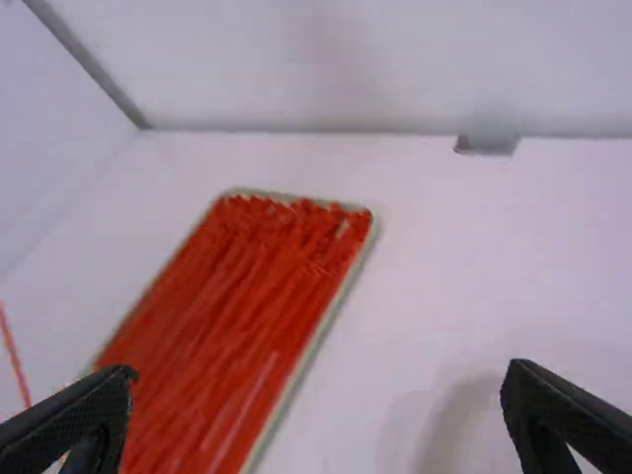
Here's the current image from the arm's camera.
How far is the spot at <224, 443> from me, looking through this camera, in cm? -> 32.8
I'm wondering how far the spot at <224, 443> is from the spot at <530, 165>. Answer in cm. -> 39.6
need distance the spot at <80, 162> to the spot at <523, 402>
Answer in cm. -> 89.4
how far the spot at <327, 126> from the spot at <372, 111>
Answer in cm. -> 9.0
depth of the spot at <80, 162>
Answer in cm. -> 78.0
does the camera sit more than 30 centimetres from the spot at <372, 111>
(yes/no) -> Yes.
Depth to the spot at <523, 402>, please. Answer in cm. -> 8.6
